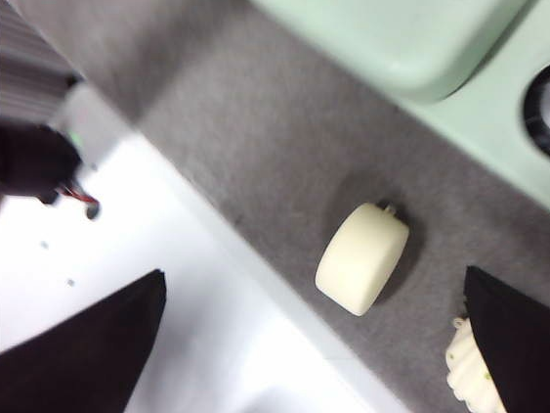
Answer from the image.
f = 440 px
Prompt: To slide the ridged bun near (472, 375) away from the smooth bun near (361, 257), which way should I push it, left or right, from the camera's view?
Response: right

Prompt: Which direction, right or left, would the ridged bun near (472, 375) travel in this view if relocated to the gripper's other side?
Response: left

Prompt: To fix the centring error on the smooth bun near (361, 257), should the camera be rotated right or left?
Response: right

